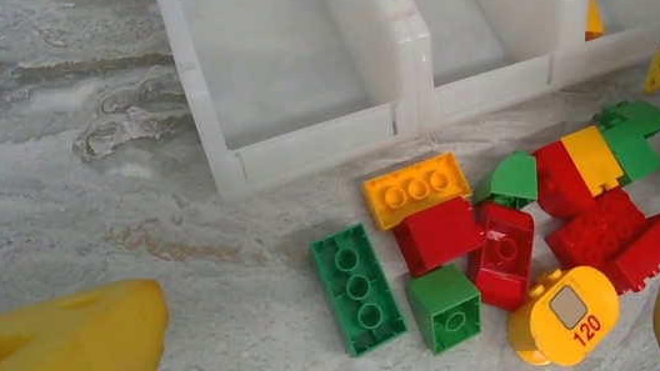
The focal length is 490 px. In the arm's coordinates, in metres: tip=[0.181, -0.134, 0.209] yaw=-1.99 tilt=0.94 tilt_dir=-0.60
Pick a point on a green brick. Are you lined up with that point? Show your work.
Green brick: pixel (368, 317)
Where the gripper would land if lowered vertically: (318, 348)
Error right in the picture ≈ 0.024 m
Error up in the picture ≈ 0.015 m
Picture right, in the arm's axes = (cos(yaw), sin(yaw)) = (cos(-1.99), sin(-1.99)) = (-0.407, -0.913)
Picture up, in the arm's axes = (-sin(yaw), cos(yaw)) = (0.913, -0.407)
Move = error right * picture right + error up * picture up = 0.024 * (-0.407, -0.913) + 0.015 * (0.913, -0.407) = (0.004, -0.028) m
Target = tip + move = (0.181, -0.134) + (0.004, -0.028) = (0.185, -0.162) m
Distance to move = sqrt(0.004^2 + (-0.028)^2) = 0.028 m
Lined up (within 0.02 m)? 0.028 >= 0.02, so no
